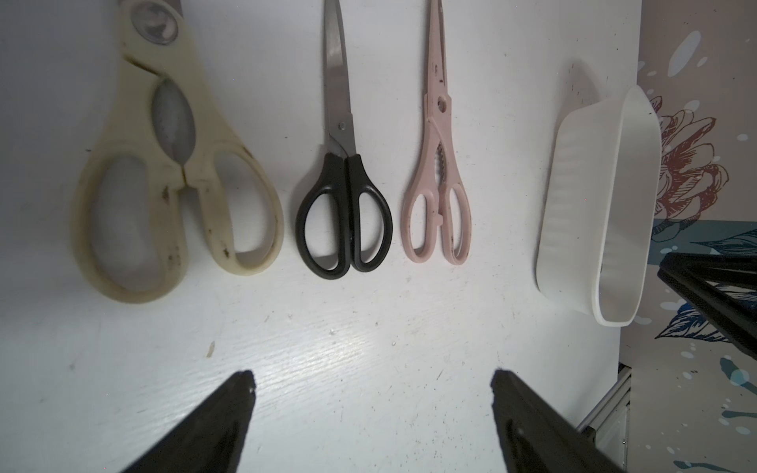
The side offset from the fingertips to the pink scissors located at (437, 102) works out to 5 cm right.
Of the two candidates, the black-handled scissors located at (345, 183) and the cream scissors located at (159, 56), the one nearest the TCP is the black-handled scissors.
From the hand camera's perspective, the pink scissors located at (437, 102) is offset from the gripper centerline by 8 cm up.
In the gripper's forward direction, the gap from the tips to the pink scissors located at (437, 102) measures 17 cm.
